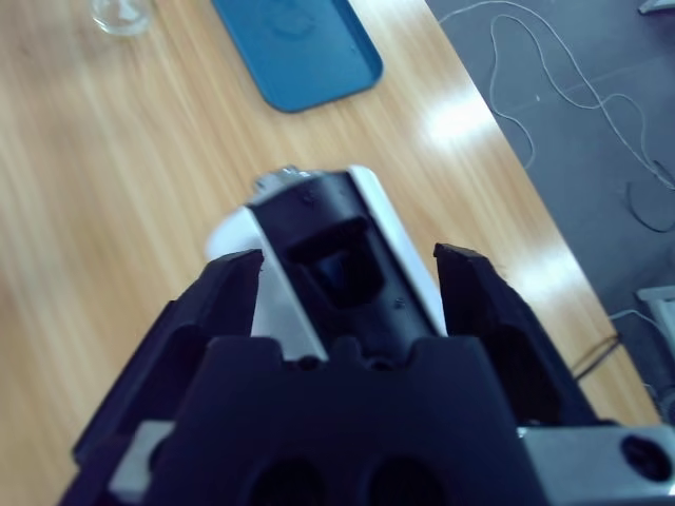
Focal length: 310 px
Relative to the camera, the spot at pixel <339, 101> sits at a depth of 15.7 in.
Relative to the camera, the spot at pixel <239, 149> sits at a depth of 14.1 in.
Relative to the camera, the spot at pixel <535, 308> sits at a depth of 15.9 in.
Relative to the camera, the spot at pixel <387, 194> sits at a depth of 15.3 in.
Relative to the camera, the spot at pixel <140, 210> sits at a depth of 12.7 in.
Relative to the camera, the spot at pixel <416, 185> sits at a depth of 15.8 in.
